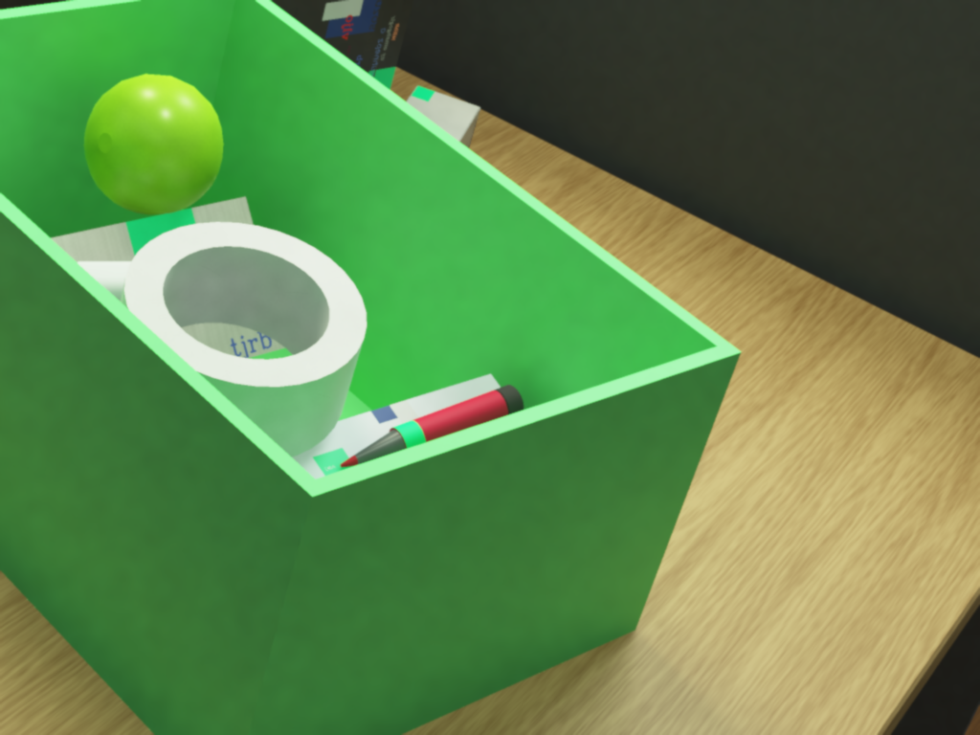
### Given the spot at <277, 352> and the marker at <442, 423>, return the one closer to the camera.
the marker at <442, 423>

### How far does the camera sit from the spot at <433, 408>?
108.7 cm

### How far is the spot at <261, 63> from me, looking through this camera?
122.6 cm

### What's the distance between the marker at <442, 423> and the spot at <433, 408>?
3.6 cm

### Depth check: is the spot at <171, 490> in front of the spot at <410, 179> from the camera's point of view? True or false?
true

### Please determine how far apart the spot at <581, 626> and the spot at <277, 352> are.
26.5 cm

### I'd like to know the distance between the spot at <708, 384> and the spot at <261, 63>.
34.1 cm

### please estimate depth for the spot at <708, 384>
103.4 cm

